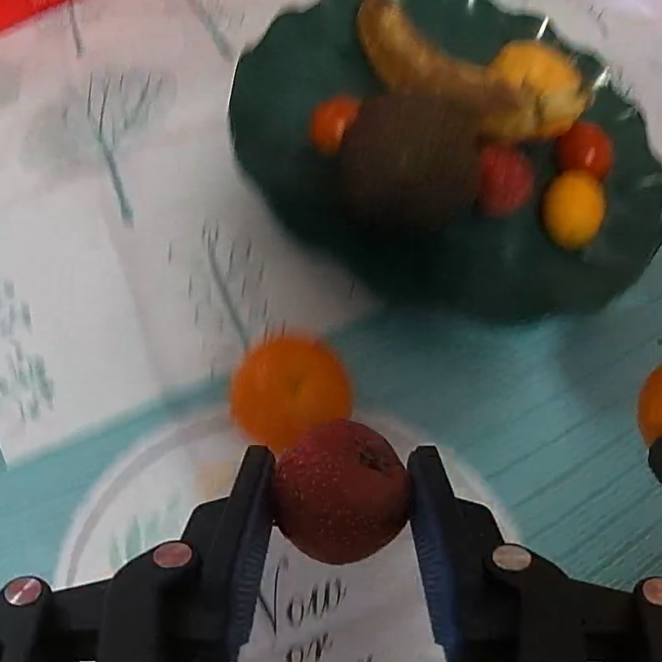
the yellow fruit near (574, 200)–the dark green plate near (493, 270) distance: 2.2 inches.
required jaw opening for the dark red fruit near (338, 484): 1.2 inches.
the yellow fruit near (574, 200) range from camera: 8.4 inches.
